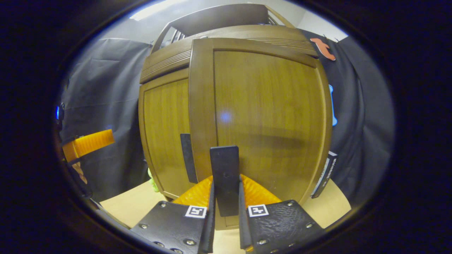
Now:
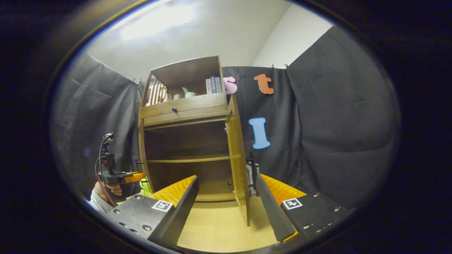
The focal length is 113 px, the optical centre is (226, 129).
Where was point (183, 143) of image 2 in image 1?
hidden
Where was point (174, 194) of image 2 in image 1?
on the gripper
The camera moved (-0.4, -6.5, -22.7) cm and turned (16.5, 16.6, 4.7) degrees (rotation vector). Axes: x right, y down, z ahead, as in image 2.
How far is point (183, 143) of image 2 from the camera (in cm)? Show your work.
Same point in image 1: hidden, so can't triangulate
Depth by eye ~ 85.2 cm
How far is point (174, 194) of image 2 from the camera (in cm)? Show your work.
Same point in image 1: it moves with the camera, so can't triangulate
Depth by eye ~ 9.1 cm
